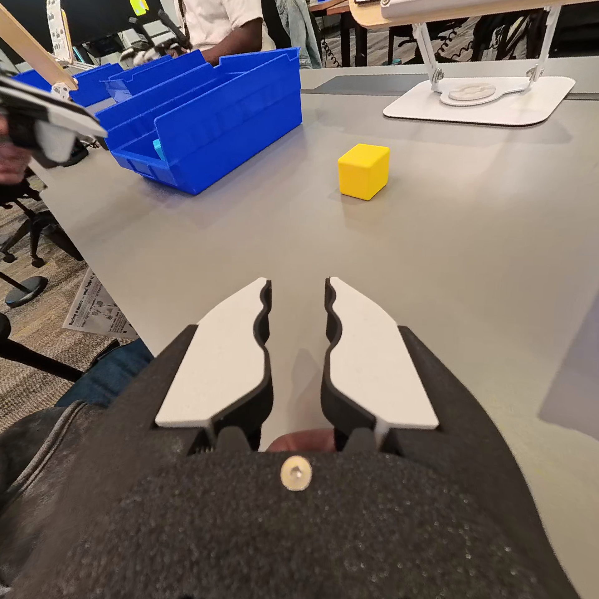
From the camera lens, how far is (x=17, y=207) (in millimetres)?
2515

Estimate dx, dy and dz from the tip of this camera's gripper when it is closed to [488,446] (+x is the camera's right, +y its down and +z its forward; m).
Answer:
(0.044, 0.043, -0.086)

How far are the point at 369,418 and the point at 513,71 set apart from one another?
658 mm

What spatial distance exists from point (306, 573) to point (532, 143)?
436 mm

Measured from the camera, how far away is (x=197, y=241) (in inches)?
12.09

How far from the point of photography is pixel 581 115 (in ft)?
1.008

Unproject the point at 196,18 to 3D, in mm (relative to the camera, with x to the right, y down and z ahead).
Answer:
(-424, -1157, 1033)

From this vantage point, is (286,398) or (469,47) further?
(469,47)

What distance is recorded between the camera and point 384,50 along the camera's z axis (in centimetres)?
323.2

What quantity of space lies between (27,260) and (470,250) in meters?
2.753

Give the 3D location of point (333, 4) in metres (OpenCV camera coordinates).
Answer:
(0.270, -2.368, 2.020)

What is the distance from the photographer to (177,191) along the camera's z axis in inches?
16.05

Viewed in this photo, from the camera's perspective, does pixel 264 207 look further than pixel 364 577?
Yes

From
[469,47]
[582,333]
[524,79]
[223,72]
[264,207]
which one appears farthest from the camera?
[469,47]

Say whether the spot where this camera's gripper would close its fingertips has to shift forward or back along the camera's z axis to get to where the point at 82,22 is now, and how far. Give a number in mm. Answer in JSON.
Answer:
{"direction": "forward", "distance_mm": 2376}

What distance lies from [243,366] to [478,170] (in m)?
0.343

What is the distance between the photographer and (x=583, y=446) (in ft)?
0.416

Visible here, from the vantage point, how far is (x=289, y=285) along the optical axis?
0.234 meters

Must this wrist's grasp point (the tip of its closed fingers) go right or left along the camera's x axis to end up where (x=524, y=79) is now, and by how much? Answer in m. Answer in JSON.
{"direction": "right", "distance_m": 0.352}

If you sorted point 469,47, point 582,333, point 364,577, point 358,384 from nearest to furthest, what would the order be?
point 364,577 < point 358,384 < point 582,333 < point 469,47

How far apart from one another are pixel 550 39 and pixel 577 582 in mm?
495

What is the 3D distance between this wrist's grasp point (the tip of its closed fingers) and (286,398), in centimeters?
8.3

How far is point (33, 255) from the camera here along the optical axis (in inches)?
69.44

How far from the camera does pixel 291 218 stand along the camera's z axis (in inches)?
11.75

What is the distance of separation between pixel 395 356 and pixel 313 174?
33.4 cm

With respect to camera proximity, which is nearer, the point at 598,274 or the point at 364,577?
the point at 364,577

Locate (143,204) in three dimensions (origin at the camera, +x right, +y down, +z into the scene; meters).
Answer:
(-0.249, -0.152, 0.401)
